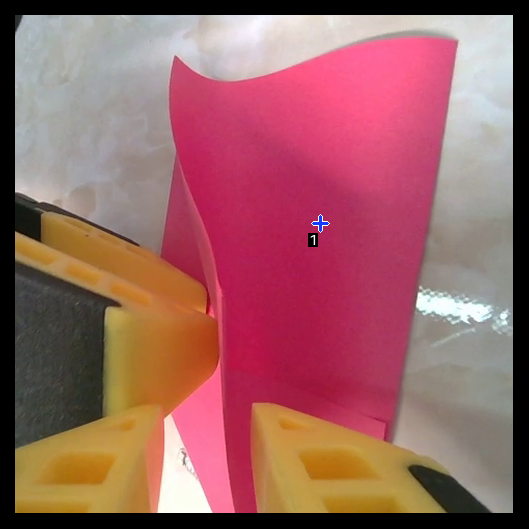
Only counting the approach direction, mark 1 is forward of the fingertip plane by 46 millimetres.
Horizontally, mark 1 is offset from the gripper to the right.
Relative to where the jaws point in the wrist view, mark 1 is 32 millimetres up.
